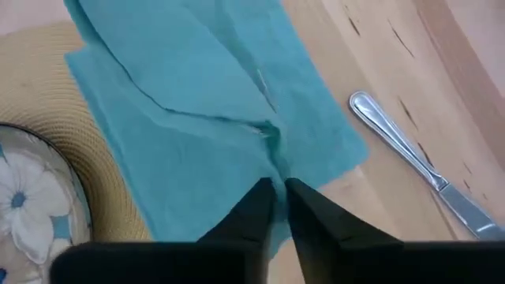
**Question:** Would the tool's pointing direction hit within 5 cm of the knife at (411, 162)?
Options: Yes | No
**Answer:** No

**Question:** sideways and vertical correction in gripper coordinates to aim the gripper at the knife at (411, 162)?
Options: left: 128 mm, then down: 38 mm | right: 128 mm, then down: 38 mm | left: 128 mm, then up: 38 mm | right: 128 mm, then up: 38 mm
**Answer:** right: 128 mm, then down: 38 mm

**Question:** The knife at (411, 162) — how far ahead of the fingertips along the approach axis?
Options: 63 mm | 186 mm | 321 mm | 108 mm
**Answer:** 108 mm

